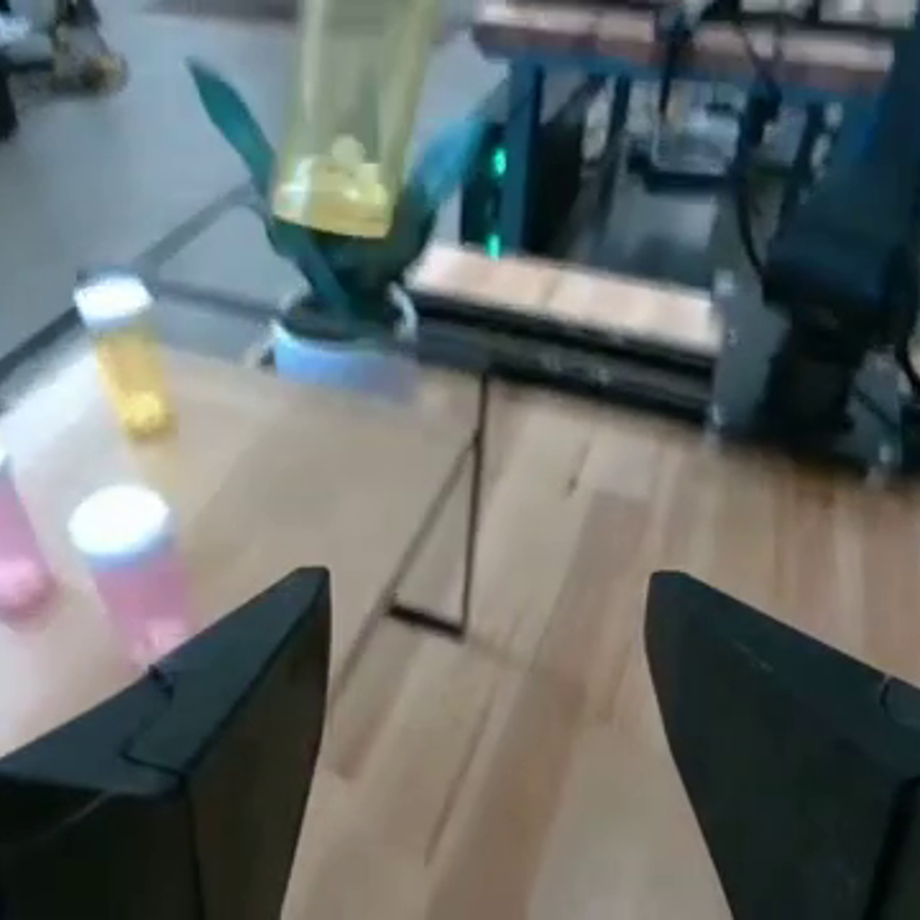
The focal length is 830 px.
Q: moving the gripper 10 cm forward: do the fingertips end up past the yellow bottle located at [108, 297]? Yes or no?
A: no
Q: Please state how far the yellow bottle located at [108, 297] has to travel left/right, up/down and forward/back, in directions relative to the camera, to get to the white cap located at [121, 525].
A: 4.0 cm to the right, 8.3 cm down, 9.4 cm back
